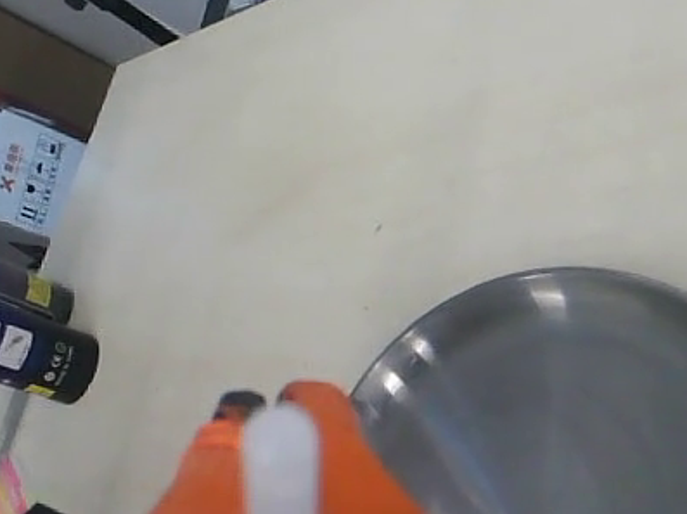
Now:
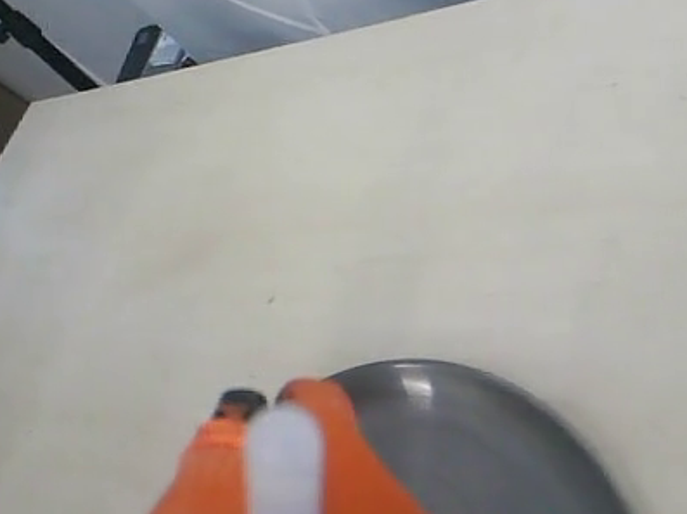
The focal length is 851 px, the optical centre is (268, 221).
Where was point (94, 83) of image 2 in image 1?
[174, 36]
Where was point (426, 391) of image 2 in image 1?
[560, 302]
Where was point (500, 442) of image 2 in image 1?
[651, 345]
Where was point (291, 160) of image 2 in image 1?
[384, 78]
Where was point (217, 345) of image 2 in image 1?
[330, 280]
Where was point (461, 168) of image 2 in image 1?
[571, 56]
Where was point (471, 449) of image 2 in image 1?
[618, 357]
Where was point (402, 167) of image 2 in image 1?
[504, 65]
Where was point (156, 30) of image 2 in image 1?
out of view
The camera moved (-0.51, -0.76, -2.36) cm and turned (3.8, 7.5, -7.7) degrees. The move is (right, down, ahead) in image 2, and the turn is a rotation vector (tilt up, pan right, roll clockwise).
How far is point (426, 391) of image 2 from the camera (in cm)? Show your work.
Match in image 1: (560, 302)
Lens distortion: small
Corrected for the turn = (560, 302) rotated by (-3.8, -7.5, 7.7) degrees = (426, 386)
Disparity in y = 386 - 391 = -5 px, too small to triangulate
Estimated depth ≈ 42.5 cm
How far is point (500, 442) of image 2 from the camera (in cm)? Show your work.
Match in image 1: (651, 345)
Lens distortion: small
Corrected for the turn = (651, 345) rotated by (-3.8, -7.5, 7.7) degrees = (506, 437)
Disparity in x = 506 - 500 = 6 px, too small to triangulate
Estimated depth ≈ 39.0 cm
